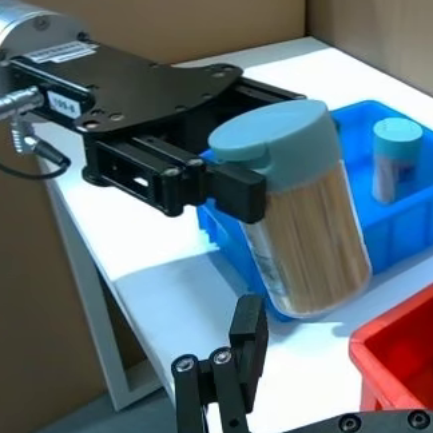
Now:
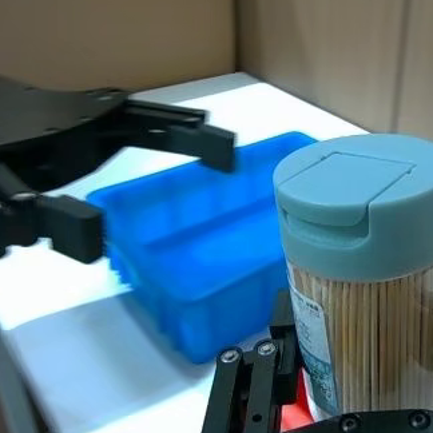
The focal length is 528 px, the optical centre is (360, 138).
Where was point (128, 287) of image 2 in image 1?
[216, 246]
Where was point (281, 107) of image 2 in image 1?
[352, 74]
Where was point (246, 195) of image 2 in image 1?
hidden
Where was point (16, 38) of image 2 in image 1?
[105, 4]
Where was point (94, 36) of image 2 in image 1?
[175, 3]
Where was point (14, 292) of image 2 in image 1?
[115, 245]
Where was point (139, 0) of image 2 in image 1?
out of view
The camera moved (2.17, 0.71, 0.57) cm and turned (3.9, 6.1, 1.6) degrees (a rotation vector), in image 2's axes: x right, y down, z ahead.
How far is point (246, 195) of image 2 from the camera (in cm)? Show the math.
Match in image 1: hidden, so can't triangulate
Depth: about 56.5 cm
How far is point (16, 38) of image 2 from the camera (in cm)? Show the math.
Match in image 1: (105, 4)
Lens distortion: too large to triangulate
Depth: about 69.9 cm
